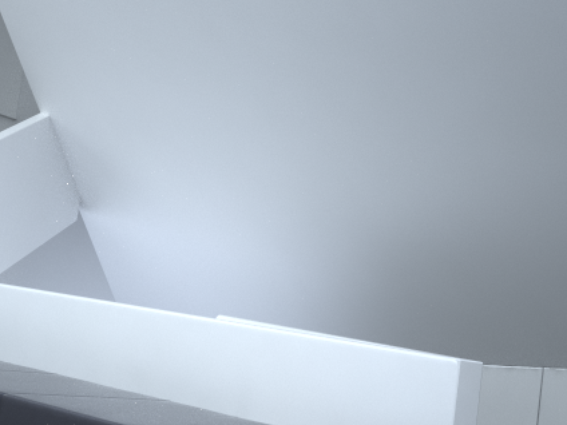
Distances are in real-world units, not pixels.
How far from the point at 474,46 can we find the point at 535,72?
60 centimetres

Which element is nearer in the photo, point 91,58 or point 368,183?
point 368,183

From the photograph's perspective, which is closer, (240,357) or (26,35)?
(240,357)

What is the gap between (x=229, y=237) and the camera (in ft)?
55.0

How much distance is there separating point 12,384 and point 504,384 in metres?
7.88

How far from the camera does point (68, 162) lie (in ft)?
62.4

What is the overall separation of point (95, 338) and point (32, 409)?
17.1ft

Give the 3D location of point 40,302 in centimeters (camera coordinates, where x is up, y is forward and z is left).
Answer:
(-96, 1244, 257)

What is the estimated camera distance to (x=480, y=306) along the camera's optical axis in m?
13.5

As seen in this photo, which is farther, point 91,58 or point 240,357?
point 91,58

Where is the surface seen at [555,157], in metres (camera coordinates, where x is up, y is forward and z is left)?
(0.50, 10.85, -2.40)

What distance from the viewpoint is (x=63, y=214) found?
62.8ft

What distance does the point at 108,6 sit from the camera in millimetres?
14431

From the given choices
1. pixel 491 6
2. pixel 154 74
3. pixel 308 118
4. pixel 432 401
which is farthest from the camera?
pixel 154 74

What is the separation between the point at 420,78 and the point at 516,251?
2183 millimetres

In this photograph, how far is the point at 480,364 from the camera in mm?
9398

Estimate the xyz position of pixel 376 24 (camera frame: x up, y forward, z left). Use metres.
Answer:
(1.76, 11.20, -0.86)

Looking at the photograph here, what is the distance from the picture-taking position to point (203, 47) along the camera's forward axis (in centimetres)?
1360

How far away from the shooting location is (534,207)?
11.6m

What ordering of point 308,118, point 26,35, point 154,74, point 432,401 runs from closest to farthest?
1. point 432,401
2. point 308,118
3. point 154,74
4. point 26,35

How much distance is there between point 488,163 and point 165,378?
3.69 metres

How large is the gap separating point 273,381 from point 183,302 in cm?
957

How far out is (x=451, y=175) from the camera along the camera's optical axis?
12.1 metres
